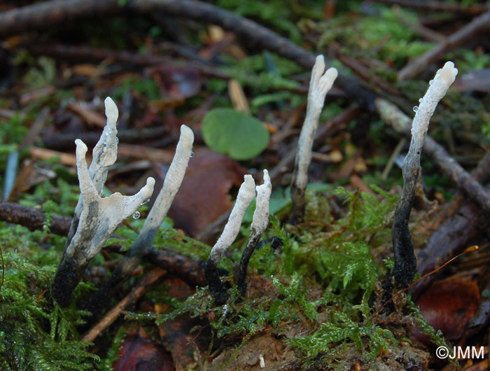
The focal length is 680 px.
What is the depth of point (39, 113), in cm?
21.5
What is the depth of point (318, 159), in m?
0.19
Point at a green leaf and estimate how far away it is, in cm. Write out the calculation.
Location: (234, 134)
Endpoints: (202, 122), (266, 145)
Size in the image = √((266 − 202)² + (145 − 122)²) = 68 px
Physical size ≈ 1.8 cm
Distance from the camera = focal length × physical size / size in the image = 680 × 1.8 / 68 = 18.0 cm
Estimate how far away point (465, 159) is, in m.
0.17
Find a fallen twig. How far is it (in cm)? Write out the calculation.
Location: (124, 304)
Endpoints: (84, 341), (161, 269)
Size in the image = √((161 − 84)² + (341 − 269)²) = 105 px
Physical size ≈ 2.1 cm
Distance from the camera = focal length × physical size / size in the image = 680 × 2.1 / 105 = 13.6 cm
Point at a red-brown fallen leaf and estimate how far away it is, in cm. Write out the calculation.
Location: (205, 190)
Endpoints: (183, 229), (225, 156)
Size in the image = √((225 − 183)² + (229 − 156)²) = 84 px
Physical size ≈ 2.0 cm
Distance from the camera = focal length × physical size / size in the image = 680 × 2.0 / 84 = 16.2 cm
